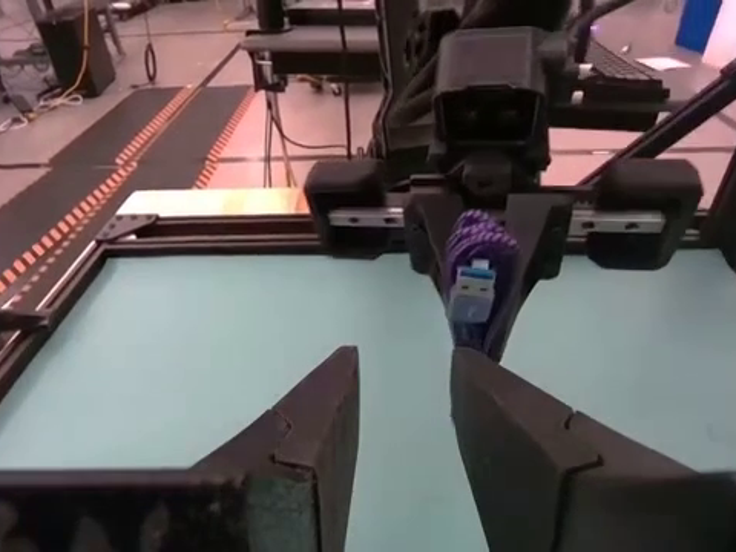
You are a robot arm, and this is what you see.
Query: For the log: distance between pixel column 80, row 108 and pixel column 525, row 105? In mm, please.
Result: approximately 4028 mm
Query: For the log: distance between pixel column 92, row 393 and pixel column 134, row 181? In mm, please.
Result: approximately 2348 mm
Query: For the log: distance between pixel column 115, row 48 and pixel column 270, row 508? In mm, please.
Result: approximately 5336 mm
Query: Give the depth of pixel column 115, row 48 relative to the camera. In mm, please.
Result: approximately 4410 mm
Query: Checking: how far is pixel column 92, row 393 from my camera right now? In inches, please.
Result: approximately 17.2 in
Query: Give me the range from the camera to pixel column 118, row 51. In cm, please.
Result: approximately 412.1 cm
